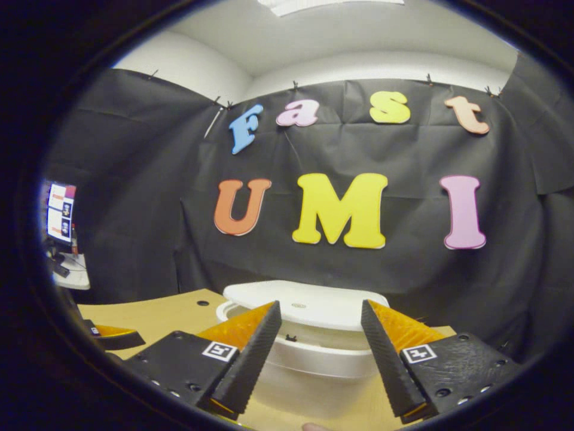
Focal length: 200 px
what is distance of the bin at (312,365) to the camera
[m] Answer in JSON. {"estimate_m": 0.126}
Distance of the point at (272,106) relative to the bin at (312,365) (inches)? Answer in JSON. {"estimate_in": 49.1}
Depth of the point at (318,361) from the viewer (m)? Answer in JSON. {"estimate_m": 0.125}
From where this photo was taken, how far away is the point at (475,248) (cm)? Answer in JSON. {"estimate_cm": 39.0}
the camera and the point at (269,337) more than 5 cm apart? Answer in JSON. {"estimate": true}
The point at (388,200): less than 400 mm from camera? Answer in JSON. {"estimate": false}
